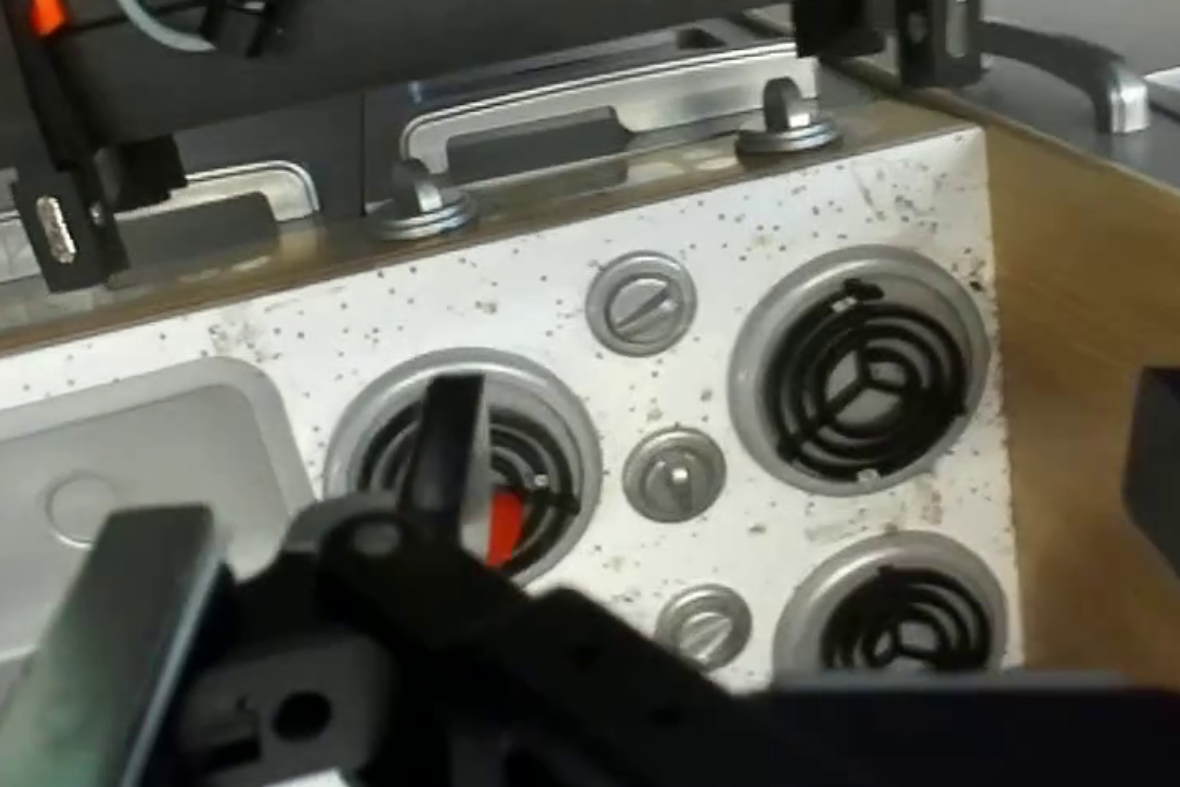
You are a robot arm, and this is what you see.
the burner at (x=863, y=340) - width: 5.0 in
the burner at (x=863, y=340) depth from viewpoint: 21.8 in
